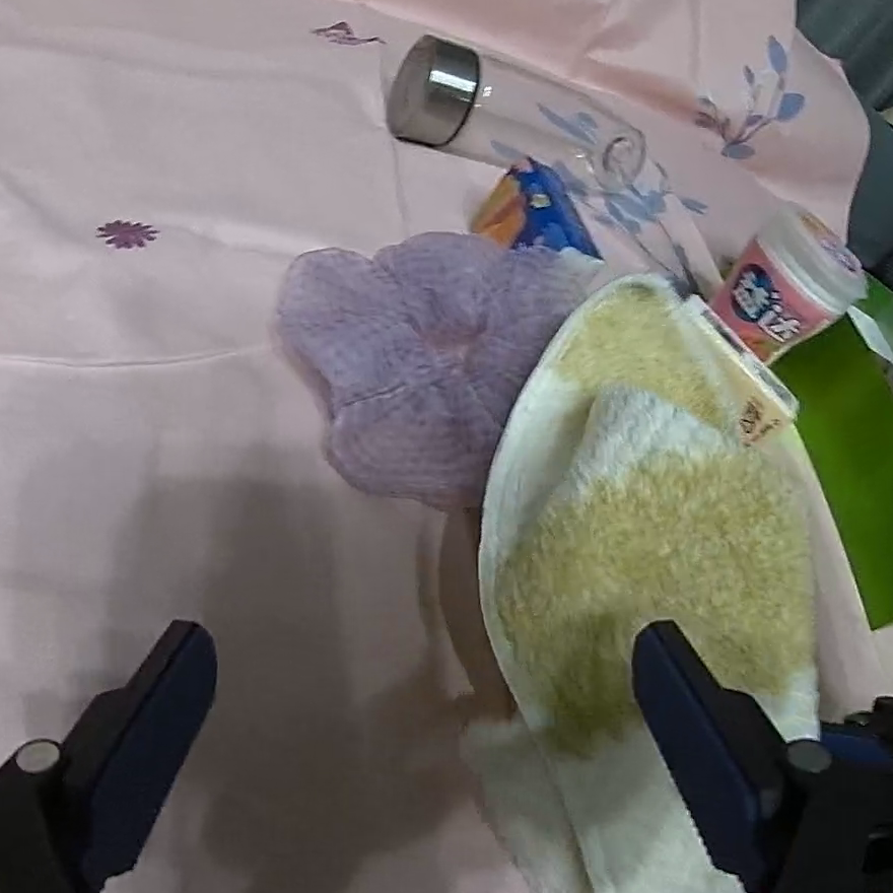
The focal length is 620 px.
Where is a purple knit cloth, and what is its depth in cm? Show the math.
Pixel: (419, 367)
Opposite edges: (394, 498), (454, 232)
Apparent size = √((454 - 394)² + (498 - 232)²) = 273 px
Actual size ≈ 9.6 cm
Depth = focal length · actual size / apparent size = 620 · 9.6 / 273 = 21.8 cm
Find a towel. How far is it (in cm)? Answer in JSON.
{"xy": [644, 551], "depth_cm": 13.6}
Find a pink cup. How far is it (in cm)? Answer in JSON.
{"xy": [784, 287], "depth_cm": 26.1}
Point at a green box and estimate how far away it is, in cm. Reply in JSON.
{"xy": [867, 450], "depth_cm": 28.5}
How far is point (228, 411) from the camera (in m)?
0.193
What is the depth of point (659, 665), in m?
0.097
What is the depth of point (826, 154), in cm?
63.1
